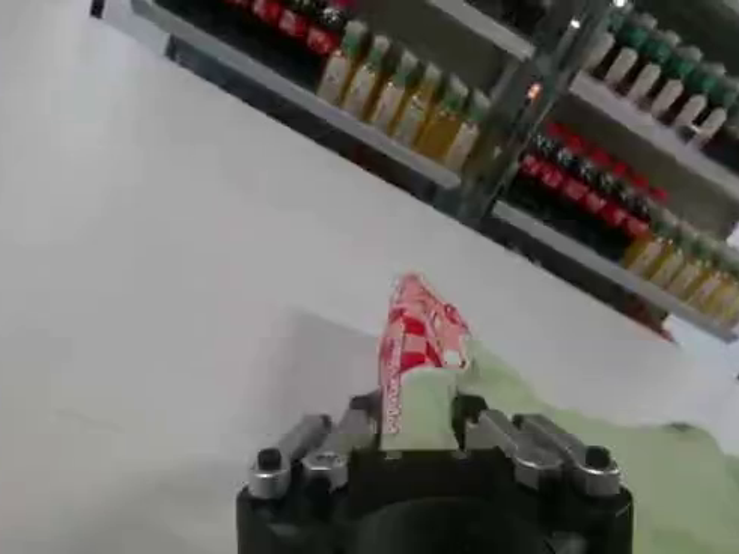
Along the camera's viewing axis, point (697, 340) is 2.00 m out.
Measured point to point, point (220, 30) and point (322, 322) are 1.16 m apart.
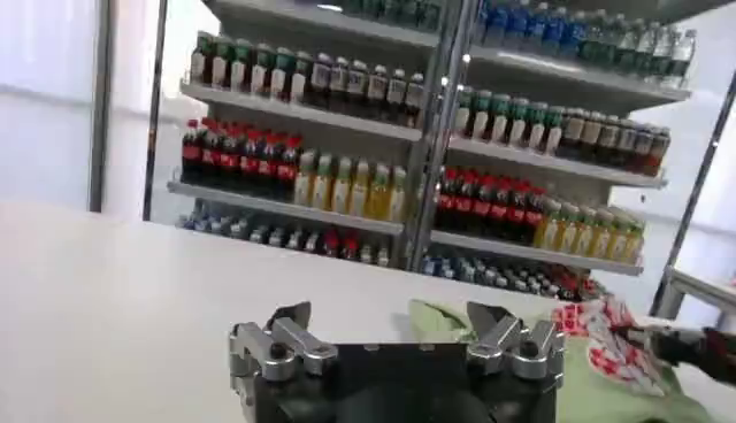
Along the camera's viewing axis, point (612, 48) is 1.44 m out.
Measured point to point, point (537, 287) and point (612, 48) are 0.96 m apart.
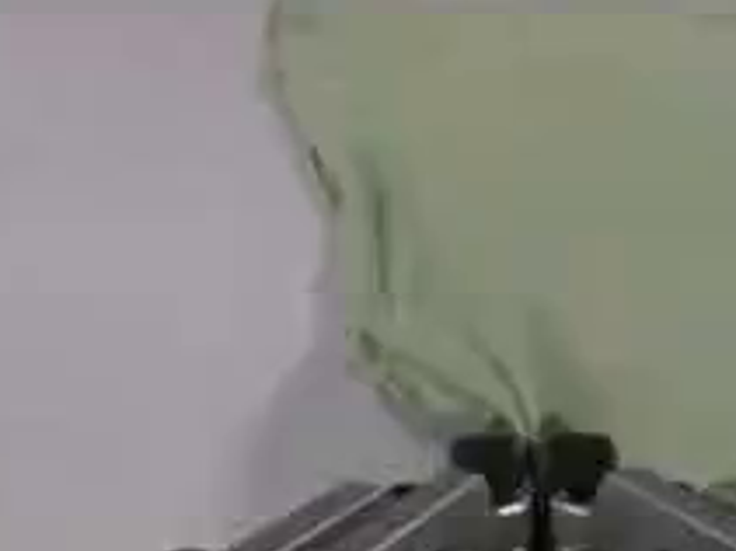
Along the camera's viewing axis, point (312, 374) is 0.34 m out.
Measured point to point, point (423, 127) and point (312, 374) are 0.17 m apart.
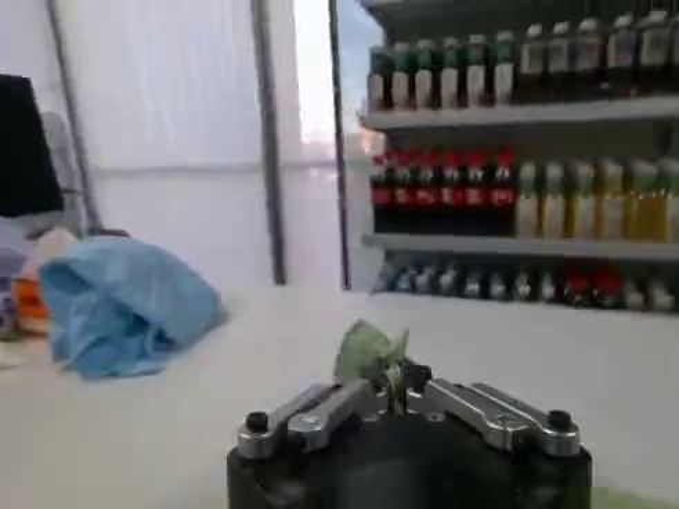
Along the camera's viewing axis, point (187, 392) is 0.44 m out.
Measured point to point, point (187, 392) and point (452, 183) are 1.04 m apart.
